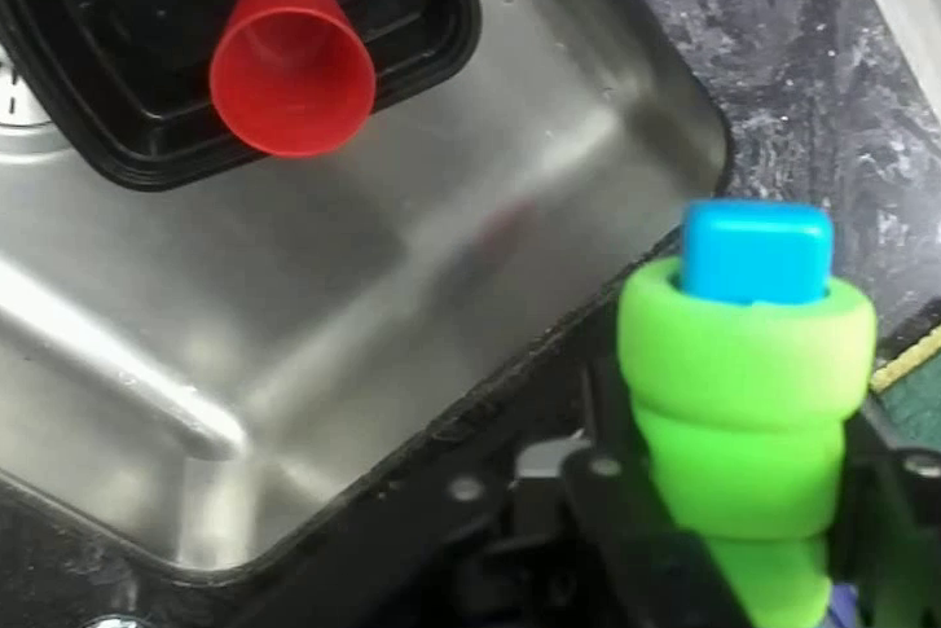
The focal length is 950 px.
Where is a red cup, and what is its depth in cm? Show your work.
Location: (294, 80)
Edges: (219, 113), (351, 28)
Size in pixels = √((351 − 219)² + (113 − 28)²) = 157 px
Actual size ≈ 7.8 cm
Distance = focal length × actual size ÷ size in pixels = 950 × 7.8 ÷ 157 = 47.2 cm
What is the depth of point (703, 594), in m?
0.093
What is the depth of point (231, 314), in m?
0.611
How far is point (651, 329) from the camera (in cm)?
14.8
